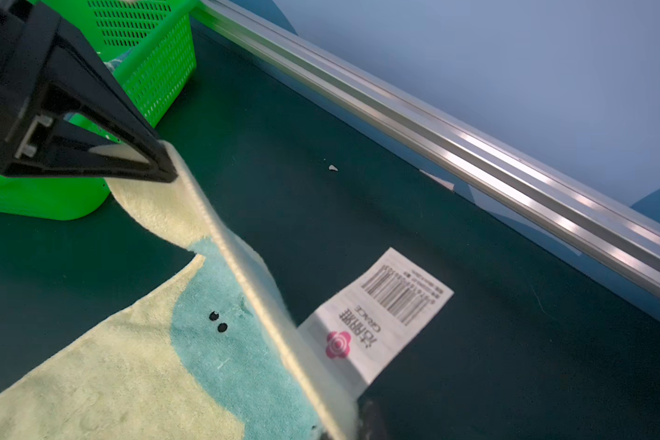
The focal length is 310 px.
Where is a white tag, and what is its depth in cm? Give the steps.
Position in the image: (359, 329)
Endpoints: (345, 287), (406, 345)
Apparent span = sqrt((406 - 345)**2 + (345 - 287)**2) = 84 px
Actual span ~ 7.0 cm
Distance = focal length * actual span / apparent span = 310 * 7.0 / 84 = 25.8 cm
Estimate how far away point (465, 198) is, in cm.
34.4
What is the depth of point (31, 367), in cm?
25.7
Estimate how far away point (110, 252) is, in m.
0.317
